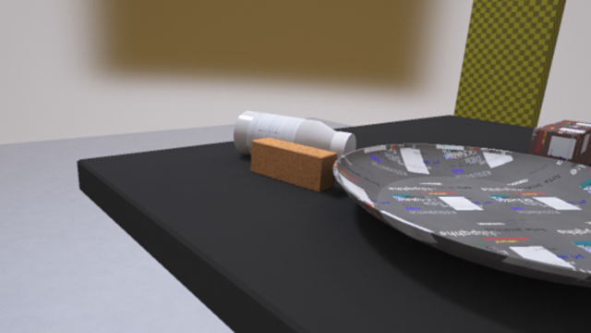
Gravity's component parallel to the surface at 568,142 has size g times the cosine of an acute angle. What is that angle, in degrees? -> 0
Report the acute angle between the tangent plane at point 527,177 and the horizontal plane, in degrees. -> 29
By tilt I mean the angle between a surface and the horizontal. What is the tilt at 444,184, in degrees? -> 0
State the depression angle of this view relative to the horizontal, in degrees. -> 16
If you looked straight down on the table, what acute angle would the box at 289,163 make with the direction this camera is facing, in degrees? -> 53
